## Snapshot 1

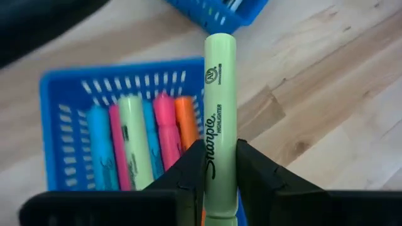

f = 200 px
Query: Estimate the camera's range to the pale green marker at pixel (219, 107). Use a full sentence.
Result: The distance from the camera to the pale green marker at pixel (219, 107) is 10.2 centimeters.
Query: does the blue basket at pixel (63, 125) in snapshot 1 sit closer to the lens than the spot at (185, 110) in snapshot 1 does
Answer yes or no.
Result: yes
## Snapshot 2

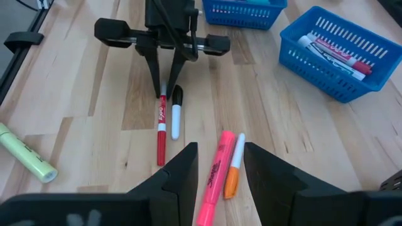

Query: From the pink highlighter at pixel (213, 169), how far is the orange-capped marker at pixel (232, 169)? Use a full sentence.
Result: From the pink highlighter at pixel (213, 169) to the orange-capped marker at pixel (232, 169) it is 2.4 centimeters.
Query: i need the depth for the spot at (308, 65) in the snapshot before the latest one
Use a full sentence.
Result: The depth at the spot at (308, 65) in the snapshot before the latest one is 24.4 centimeters.
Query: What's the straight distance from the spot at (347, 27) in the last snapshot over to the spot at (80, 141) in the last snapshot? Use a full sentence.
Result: Going straight from the spot at (347, 27) in the last snapshot to the spot at (80, 141) in the last snapshot covers 44.4 centimeters.
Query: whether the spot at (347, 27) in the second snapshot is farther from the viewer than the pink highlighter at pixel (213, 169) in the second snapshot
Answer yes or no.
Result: yes
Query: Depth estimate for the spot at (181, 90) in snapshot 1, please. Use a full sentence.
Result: The estimated depth of the spot at (181, 90) in snapshot 1 from the camera is 16.8 centimeters.
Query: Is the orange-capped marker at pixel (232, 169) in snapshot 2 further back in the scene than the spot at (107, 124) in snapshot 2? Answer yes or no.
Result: no
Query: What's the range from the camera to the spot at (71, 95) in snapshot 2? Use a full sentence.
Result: The spot at (71, 95) in snapshot 2 appears at a camera distance of 31.3 centimeters.
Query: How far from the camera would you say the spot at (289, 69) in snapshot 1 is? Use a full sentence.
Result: The depth of the spot at (289, 69) in snapshot 1 is 23.6 centimeters.
